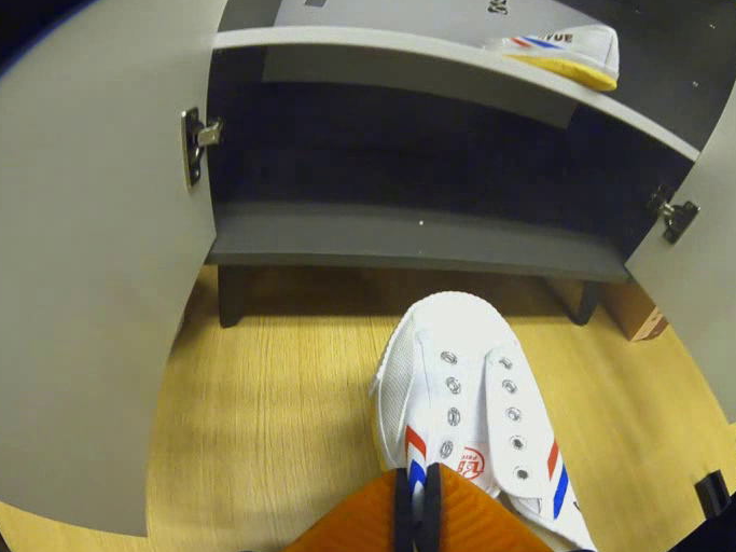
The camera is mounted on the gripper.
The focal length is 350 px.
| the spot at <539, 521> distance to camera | 94 millimeters. |
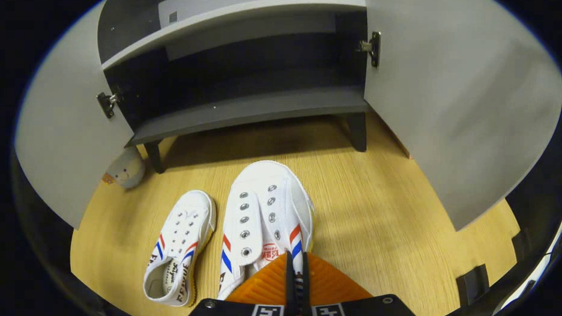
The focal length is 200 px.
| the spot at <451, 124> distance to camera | 107 millimeters. |
